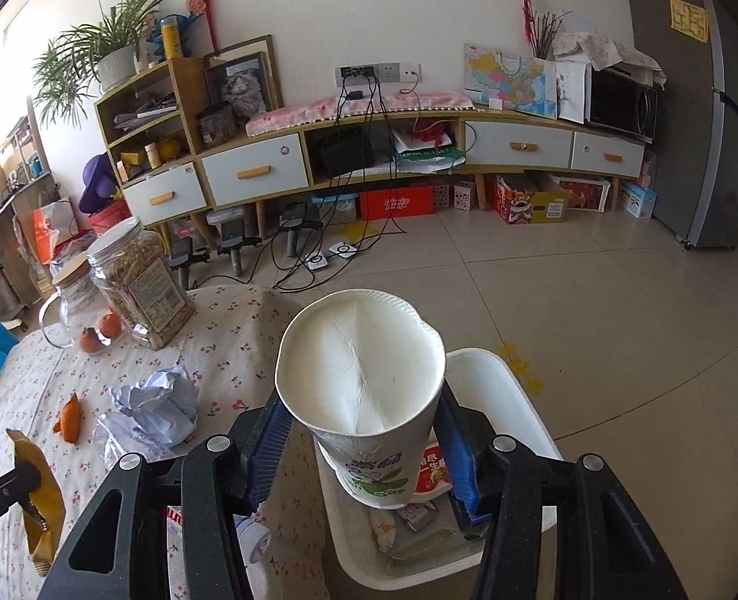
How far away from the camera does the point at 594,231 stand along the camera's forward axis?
1.014 m

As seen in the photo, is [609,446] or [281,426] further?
[609,446]

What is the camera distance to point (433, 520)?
39.8cm

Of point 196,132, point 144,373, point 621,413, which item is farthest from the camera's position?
point 196,132

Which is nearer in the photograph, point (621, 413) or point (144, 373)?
point (144, 373)

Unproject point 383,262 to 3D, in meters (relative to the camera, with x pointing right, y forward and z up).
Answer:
(0.045, 0.967, 0.117)

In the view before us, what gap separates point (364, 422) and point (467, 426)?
3.0 cm

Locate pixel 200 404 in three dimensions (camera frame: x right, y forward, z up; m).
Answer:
(-0.169, 0.269, -0.104)

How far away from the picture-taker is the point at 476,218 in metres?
1.132

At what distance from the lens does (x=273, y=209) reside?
3.731 feet

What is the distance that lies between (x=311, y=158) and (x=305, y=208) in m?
0.184

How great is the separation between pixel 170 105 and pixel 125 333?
2.960 feet

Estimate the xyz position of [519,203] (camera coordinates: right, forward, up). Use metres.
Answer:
(0.558, 1.030, 0.359)

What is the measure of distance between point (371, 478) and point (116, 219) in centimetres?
150.9

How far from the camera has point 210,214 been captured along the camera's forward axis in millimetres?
1073

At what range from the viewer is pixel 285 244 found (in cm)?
109.3

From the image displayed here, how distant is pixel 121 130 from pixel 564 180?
182.2 centimetres

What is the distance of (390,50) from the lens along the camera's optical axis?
94.8 centimetres

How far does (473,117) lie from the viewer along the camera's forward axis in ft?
2.961

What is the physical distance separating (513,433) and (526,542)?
1.029 feet

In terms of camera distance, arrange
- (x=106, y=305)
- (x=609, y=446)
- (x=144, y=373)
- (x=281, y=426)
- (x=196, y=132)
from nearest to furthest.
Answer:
(x=281, y=426)
(x=144, y=373)
(x=106, y=305)
(x=609, y=446)
(x=196, y=132)

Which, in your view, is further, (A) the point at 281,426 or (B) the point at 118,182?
(B) the point at 118,182

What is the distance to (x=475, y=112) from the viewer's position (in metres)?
0.890
